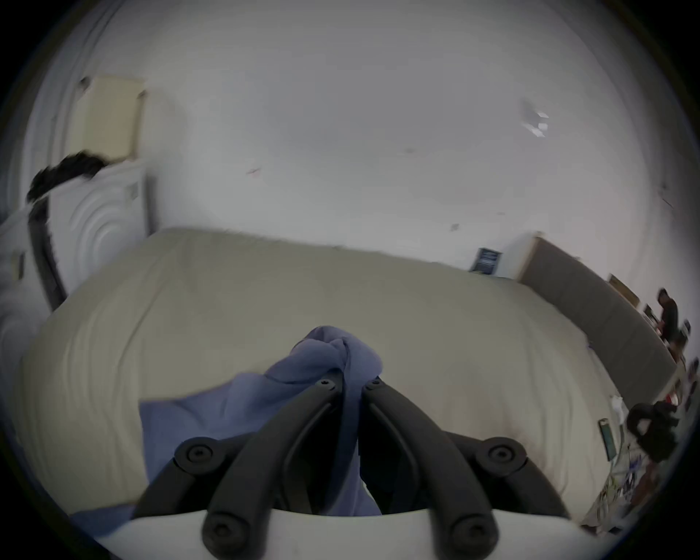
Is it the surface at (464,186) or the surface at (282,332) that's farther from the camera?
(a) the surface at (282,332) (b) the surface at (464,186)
(b) the surface at (464,186)

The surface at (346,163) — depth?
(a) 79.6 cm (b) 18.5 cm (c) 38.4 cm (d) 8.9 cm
(a) 79.6 cm

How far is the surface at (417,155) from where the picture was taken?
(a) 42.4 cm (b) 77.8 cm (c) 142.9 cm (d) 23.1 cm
(b) 77.8 cm

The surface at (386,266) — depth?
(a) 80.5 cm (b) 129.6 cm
(a) 80.5 cm

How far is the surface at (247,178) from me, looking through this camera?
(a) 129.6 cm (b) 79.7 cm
(b) 79.7 cm

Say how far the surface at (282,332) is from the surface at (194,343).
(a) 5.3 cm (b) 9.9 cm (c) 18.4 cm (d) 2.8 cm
(c) 18.4 cm

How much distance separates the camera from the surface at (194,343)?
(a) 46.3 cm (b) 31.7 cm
(b) 31.7 cm

